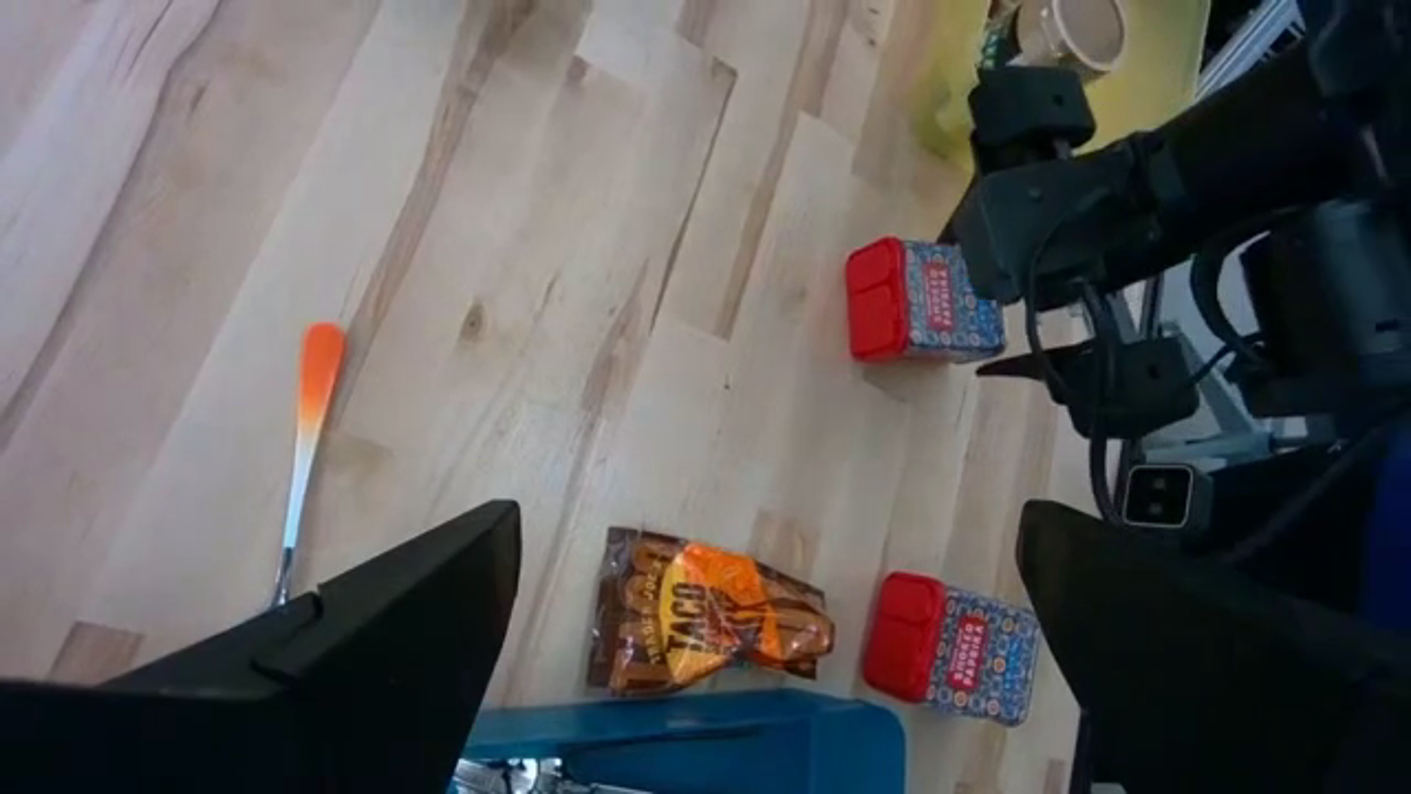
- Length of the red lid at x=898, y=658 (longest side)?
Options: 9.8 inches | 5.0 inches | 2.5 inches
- 2.5 inches
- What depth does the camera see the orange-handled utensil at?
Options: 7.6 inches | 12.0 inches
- 12.0 inches
